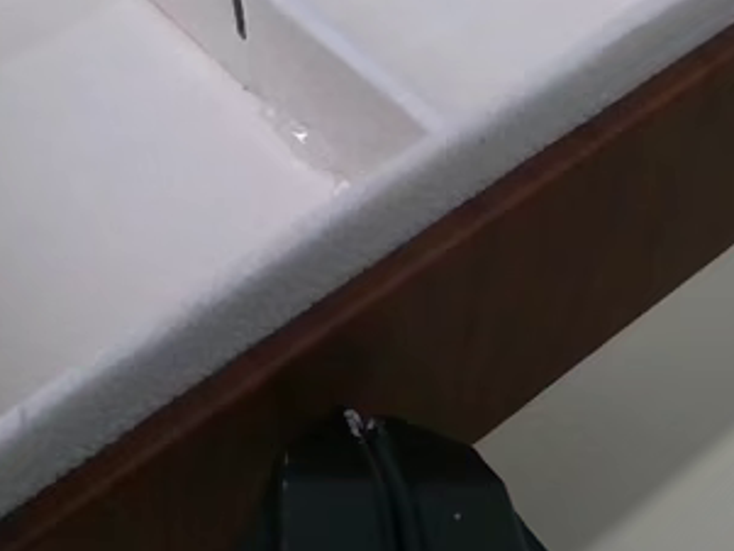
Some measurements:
please estimate depth for the point at [142, 269]
Answer in centimeters. Digits only. Answer: 15.2
distance from camera to the point at [569, 140] in centimeters? Digits only. Answer: 10.0
Distance of the point at [220, 357] from the lens in centimeters? Digits only. Answer: 8.4
Need depth of the point at [206, 171] from the camera. Answer in centimeters. Digits only. Answer: 16.1
Seen from the camera, which is farther off, the point at [386, 337] or the point at [637, 296]? Answer: point at [637, 296]
How far into the scene is the point at [330, 354], counting from the camera in centimeters? Digits only. Answer: 8.9
